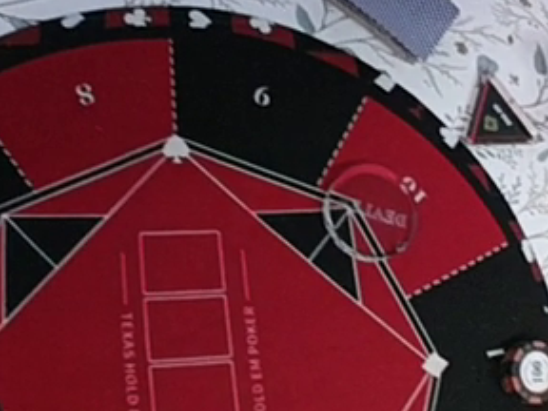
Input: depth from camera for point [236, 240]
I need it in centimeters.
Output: From the viewpoint of this photo, point [236, 240] is 37.3cm away.
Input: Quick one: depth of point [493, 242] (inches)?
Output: In this image, the depth of point [493, 242] is roughly 16.4in.
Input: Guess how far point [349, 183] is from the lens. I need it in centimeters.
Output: From the lens, point [349, 183] is about 40.1cm away.
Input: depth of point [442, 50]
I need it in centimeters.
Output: The z-distance from the camera to point [442, 50] is 46.0cm.
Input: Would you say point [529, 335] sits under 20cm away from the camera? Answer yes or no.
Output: no
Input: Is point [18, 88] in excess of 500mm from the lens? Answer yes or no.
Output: no
